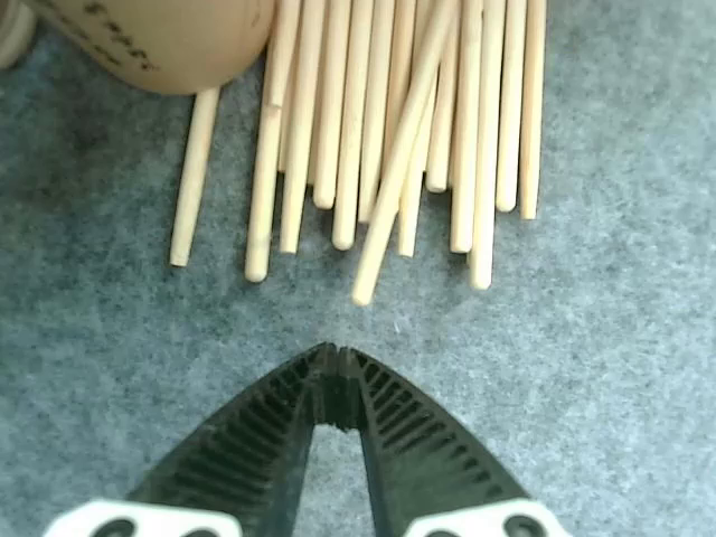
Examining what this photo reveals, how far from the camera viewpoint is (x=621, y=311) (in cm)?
14.5

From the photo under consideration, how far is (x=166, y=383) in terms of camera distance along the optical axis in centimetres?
13.2

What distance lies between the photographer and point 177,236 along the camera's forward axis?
132 mm

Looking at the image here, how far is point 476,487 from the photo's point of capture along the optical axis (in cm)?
8.5

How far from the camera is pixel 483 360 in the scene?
0.14 metres

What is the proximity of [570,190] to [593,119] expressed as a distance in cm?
2.3

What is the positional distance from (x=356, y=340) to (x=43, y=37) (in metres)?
0.12

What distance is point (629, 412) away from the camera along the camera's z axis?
5.62 inches

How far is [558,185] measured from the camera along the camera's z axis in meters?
0.15

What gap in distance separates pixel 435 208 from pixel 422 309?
0.094ft

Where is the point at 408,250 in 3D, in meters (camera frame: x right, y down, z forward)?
(0.010, -0.005, 0.135)

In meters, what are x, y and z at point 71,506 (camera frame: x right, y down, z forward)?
(-0.076, 0.060, 0.128)

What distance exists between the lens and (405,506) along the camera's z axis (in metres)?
0.08

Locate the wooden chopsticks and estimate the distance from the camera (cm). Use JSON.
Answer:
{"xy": [380, 135], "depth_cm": 13.6}

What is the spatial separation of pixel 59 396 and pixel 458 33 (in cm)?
14.2
